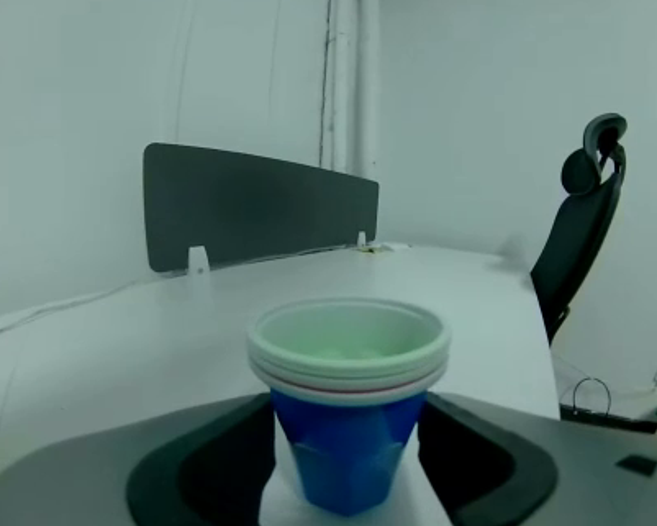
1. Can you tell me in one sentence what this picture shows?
A gripper holds a stack of nested cups, blue on the outside with a pale green interior on top, above a white table with a dark divider panel and a black office chair nearby.
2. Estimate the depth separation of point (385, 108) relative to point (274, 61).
14.8 inches
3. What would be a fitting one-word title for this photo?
Cups
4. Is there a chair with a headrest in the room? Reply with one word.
Yes
